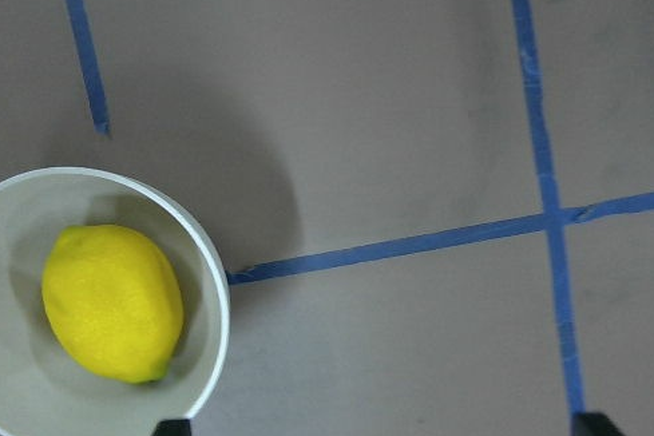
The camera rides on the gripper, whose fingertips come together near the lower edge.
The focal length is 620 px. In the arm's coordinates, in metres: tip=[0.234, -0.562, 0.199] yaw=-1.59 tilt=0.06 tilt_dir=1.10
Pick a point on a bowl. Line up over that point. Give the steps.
Bowl: pixel (3, 359)
Going straight down, the gripper lands at: (372, 273)
Error right in the image ~ -0.202 m
Error up in the image ~ -0.037 m
Image right, in the arm's axes = (cos(yaw), sin(yaw)) = (cos(-1.59), sin(-1.59)) = (-0.019, -1.000)
Image up, in the arm's axes = (-sin(yaw), cos(yaw)) = (1.000, -0.019)
Move = error right * image right + error up * image up = -0.202 * (-0.019, -1.000) + (-0.037) * (1.000, -0.019) = (-0.033, 0.203) m
Goal = tip + move = (0.234, -0.562) + (-0.033, 0.203) = (0.201, -0.359) m
Length of the move = sqrt((-0.033)**2 + 0.203**2) = 0.206 m
Lined up already (within 0.02 m)? 0.206 >= 0.02, so no
